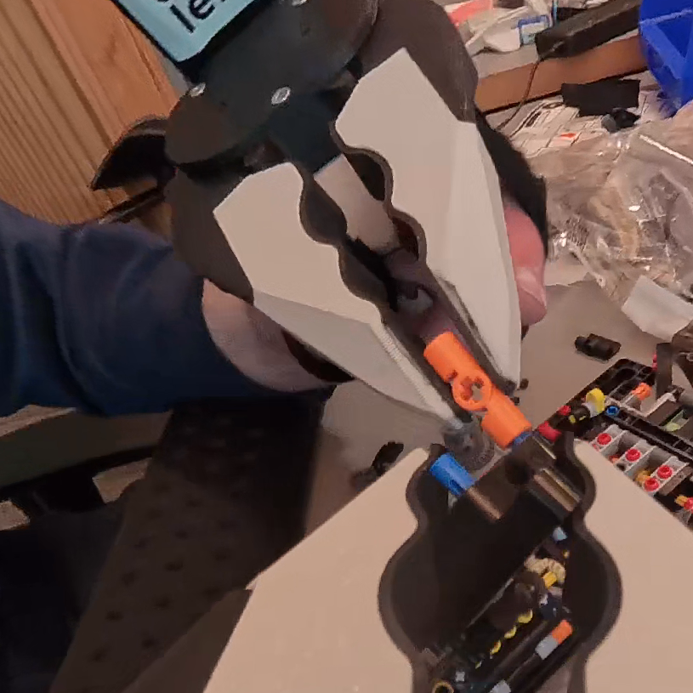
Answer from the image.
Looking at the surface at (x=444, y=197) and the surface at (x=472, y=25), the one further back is the surface at (x=472, y=25).
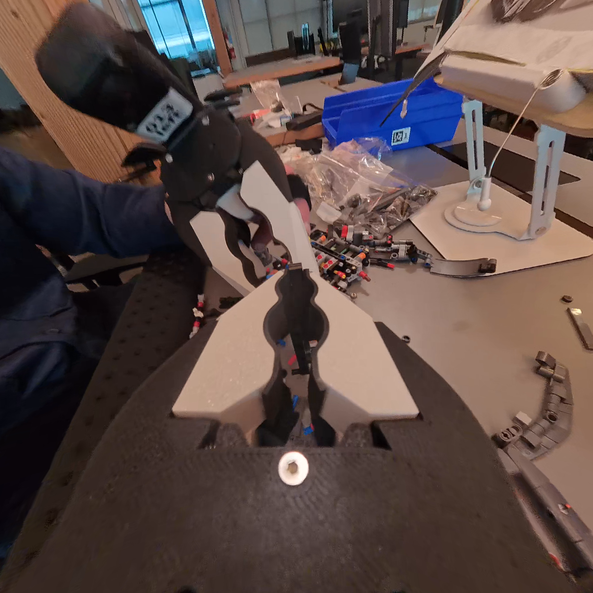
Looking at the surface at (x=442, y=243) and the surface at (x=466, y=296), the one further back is the surface at (x=442, y=243).
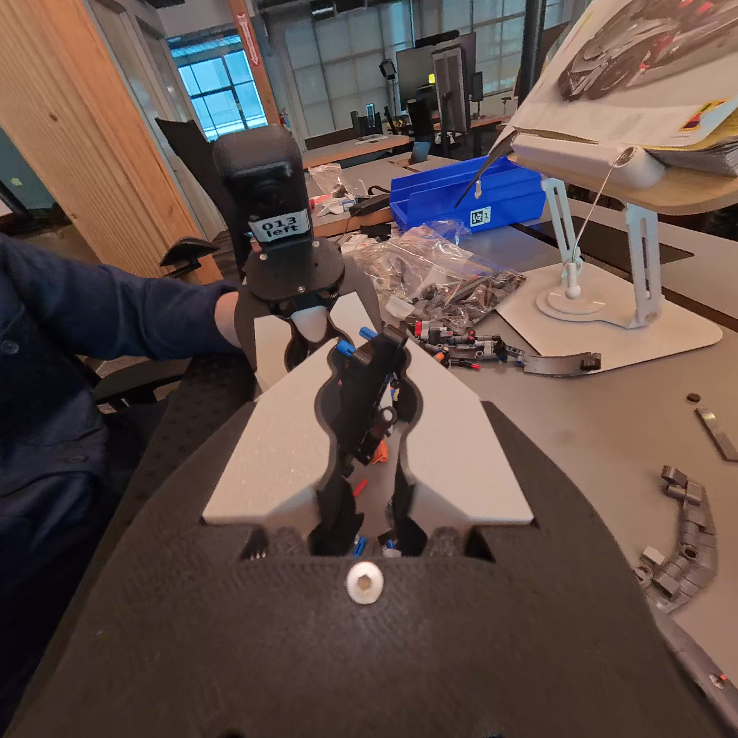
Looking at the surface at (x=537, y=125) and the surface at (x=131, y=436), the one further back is the surface at (x=131, y=436).
